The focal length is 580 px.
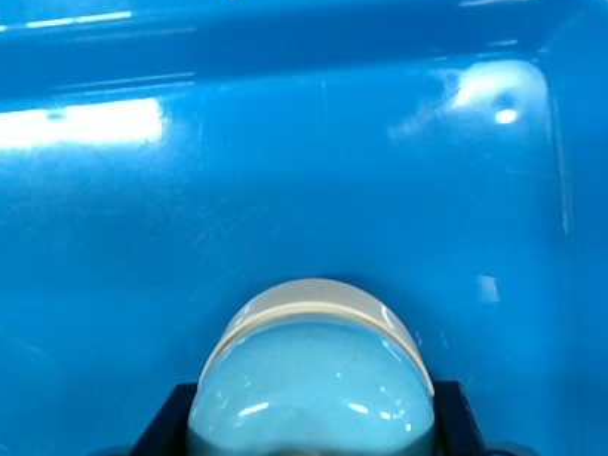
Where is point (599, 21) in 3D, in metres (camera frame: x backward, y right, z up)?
(-0.120, 0.066, 0.046)

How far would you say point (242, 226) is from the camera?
16.4 cm

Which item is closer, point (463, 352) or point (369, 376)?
point (369, 376)

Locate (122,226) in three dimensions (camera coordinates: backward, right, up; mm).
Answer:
(-168, -51, 1)

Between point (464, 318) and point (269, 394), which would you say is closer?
point (269, 394)

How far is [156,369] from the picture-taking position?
0.174 metres

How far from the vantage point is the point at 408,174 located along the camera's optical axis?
0.506 feet

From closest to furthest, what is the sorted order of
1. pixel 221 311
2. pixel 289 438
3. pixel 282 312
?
1. pixel 289 438
2. pixel 282 312
3. pixel 221 311

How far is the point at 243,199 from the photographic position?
0.162 m

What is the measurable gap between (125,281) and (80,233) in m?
0.019

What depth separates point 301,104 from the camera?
6.14 inches

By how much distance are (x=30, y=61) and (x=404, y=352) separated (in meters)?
0.116

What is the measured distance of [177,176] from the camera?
0.164m

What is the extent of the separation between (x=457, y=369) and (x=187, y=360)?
7.8 cm

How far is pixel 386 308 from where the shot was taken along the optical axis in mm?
151

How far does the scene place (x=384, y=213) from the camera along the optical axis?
157mm

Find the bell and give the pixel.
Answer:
(310, 425)

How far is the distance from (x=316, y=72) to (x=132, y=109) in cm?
5.2
